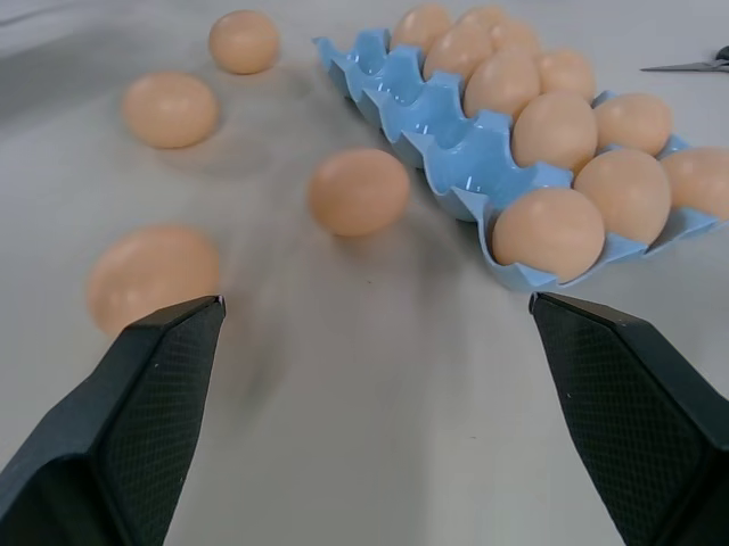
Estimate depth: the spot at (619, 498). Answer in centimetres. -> 7 cm.
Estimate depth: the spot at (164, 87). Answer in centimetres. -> 24 cm.
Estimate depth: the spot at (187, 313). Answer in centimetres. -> 8 cm.
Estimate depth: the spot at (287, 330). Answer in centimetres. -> 18 cm.
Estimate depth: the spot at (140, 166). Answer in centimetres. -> 25 cm.
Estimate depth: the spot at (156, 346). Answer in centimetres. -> 7 cm.
